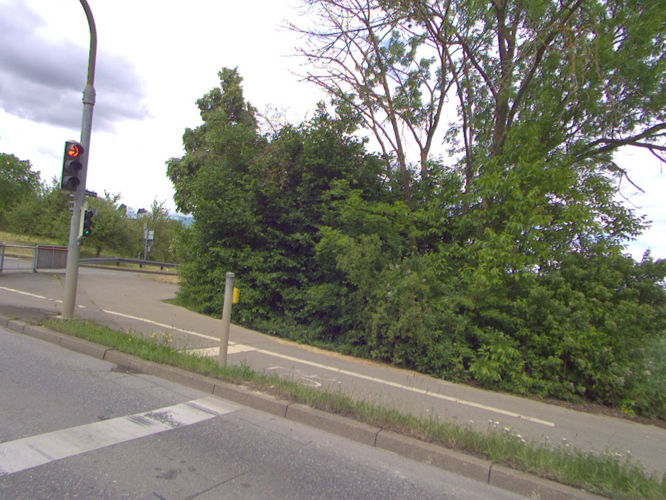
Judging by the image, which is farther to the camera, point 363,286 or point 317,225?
point 317,225

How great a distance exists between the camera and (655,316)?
32.0ft

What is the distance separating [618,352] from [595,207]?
277cm

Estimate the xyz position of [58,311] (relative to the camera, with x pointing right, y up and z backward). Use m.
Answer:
(-5.44, -1.17, -9.24)

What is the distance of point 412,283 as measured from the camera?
9.56 m

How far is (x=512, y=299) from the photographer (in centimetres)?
1068

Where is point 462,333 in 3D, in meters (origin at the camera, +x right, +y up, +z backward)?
(2.59, -1.62, -9.74)

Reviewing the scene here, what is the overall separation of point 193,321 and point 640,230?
10.2m

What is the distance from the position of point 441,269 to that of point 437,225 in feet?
3.09

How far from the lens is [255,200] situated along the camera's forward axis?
1334 centimetres

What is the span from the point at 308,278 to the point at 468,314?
4433 millimetres

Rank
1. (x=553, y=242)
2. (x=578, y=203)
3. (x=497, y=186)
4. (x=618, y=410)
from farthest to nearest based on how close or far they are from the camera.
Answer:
1. (x=578, y=203)
2. (x=553, y=242)
3. (x=497, y=186)
4. (x=618, y=410)

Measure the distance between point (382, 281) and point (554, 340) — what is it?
342 cm

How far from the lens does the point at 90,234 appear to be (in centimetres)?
838

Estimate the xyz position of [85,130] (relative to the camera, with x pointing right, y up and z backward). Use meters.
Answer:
(-4.40, 2.05, -8.47)

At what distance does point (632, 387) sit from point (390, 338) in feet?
15.1

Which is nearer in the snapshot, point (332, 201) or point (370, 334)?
point (370, 334)

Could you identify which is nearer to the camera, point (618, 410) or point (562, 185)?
point (618, 410)

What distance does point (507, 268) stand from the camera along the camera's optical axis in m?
9.59

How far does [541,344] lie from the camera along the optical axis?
9192 mm

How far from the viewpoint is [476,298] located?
992cm

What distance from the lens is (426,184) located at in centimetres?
1349

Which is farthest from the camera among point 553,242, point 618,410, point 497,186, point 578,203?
point 578,203
